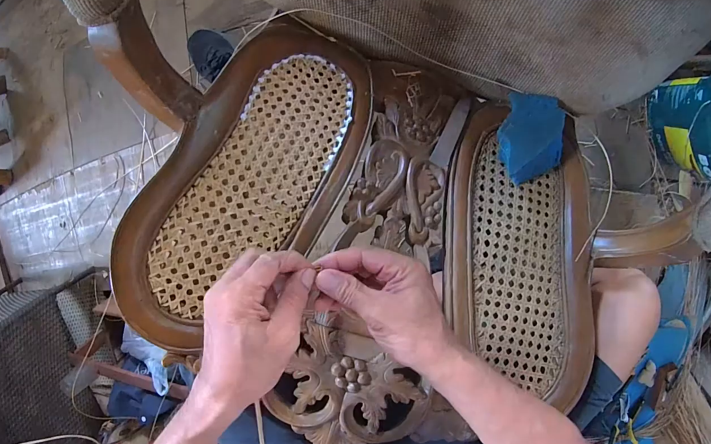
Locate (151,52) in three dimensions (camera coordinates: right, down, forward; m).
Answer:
(-0.184, -0.174, 0.263)

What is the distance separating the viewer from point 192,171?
1.141 ft

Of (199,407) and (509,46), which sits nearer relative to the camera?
(199,407)

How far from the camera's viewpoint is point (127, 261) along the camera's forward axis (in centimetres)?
30.3

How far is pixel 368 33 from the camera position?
412 mm

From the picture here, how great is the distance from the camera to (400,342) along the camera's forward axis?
0.262 m

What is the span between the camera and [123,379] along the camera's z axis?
64.9 cm

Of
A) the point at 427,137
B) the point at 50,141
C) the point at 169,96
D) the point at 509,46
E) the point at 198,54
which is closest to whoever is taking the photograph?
the point at 169,96

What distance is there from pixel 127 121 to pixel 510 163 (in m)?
0.849

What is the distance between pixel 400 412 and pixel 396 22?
1.677ft

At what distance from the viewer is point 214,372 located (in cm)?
22.7

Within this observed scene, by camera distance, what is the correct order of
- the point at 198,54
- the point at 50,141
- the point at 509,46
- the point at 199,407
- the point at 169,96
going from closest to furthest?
the point at 199,407, the point at 169,96, the point at 509,46, the point at 198,54, the point at 50,141

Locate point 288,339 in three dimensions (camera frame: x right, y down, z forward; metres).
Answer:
(-0.051, 0.089, 0.251)

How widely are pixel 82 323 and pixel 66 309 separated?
0.076 metres

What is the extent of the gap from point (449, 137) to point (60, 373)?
3.375 feet

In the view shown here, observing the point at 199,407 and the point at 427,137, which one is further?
the point at 427,137

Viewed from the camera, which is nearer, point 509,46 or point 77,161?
point 509,46

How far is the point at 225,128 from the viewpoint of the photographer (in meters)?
0.370

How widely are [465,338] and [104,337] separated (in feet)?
3.146

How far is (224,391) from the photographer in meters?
0.221

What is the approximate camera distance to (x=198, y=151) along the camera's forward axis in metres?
0.350

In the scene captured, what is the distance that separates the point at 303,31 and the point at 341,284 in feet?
1.145

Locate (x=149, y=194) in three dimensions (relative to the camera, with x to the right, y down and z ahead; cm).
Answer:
(-21.3, -3.7, 31.9)
